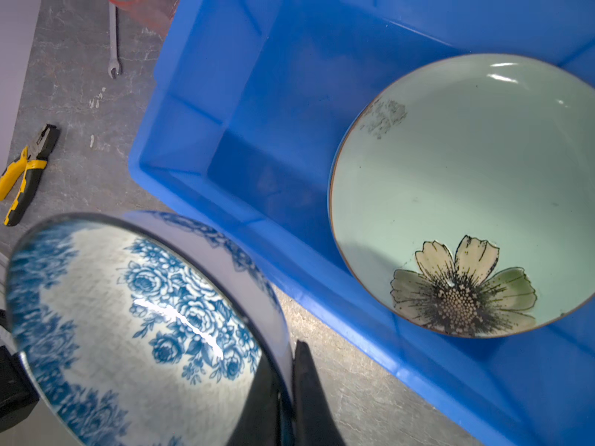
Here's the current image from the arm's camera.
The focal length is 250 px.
Okay, point (452, 23) versus point (239, 115): which one's closer to the camera? Answer: point (452, 23)
